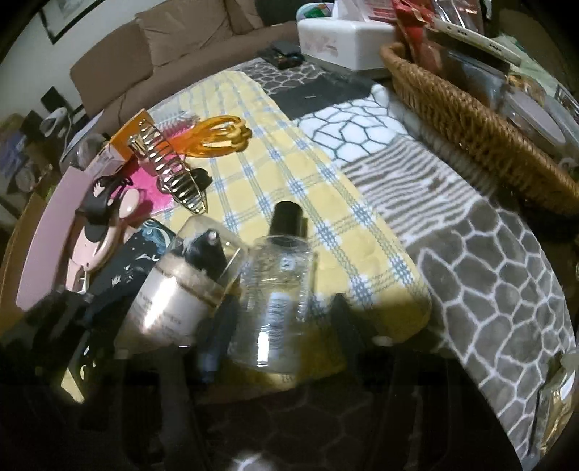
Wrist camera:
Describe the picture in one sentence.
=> A dark gripper reaches toward a clear bottle with a black top on a yellow checked cloth, surrounded by assorted items and a woven basket on a patterned surface.
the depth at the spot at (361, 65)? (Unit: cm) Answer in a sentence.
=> The depth at the spot at (361, 65) is 22.5cm.
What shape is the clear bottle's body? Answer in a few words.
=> Roughly cylindrical
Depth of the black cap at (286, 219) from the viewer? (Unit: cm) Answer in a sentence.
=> The photo places the black cap at (286, 219) at a depth of 13.3cm.
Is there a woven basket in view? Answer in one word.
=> Yes
